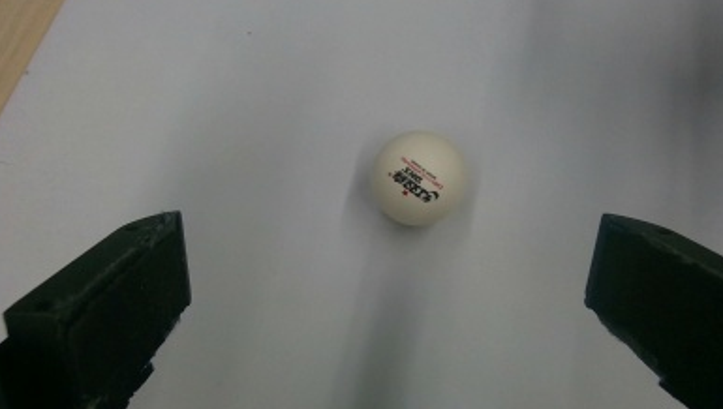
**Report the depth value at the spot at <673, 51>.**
approx. 20.9 centimetres

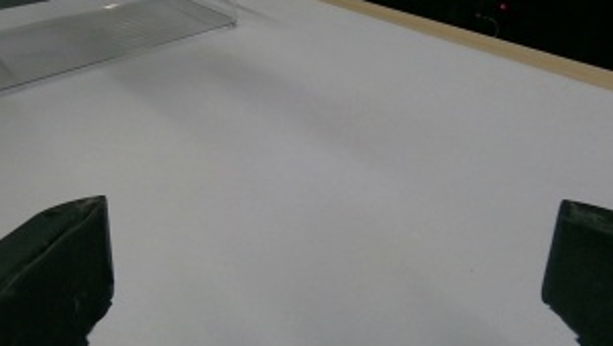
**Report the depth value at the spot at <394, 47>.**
approx. 42.9 centimetres

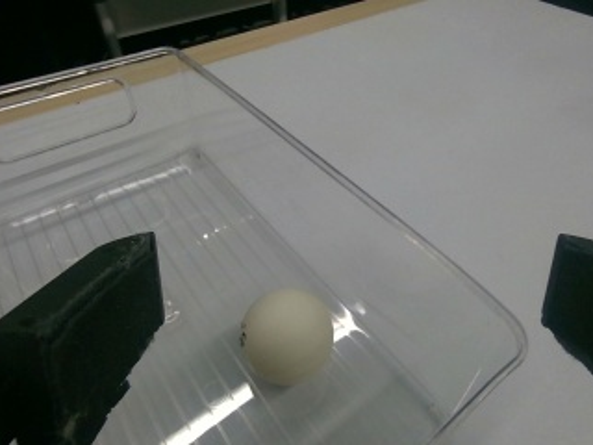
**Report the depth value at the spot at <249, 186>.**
approx. 28.4 centimetres

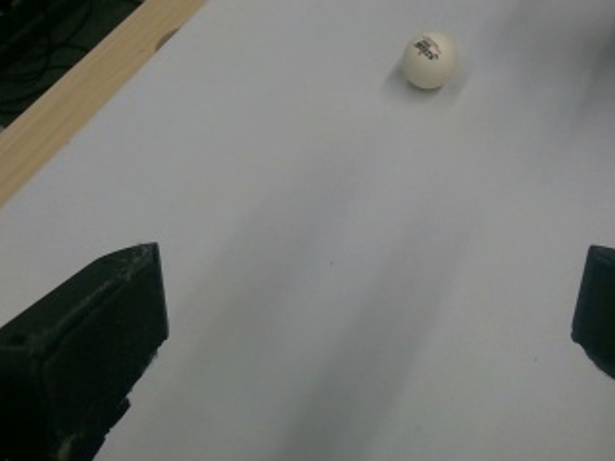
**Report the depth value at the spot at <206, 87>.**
approx. 35.8 centimetres

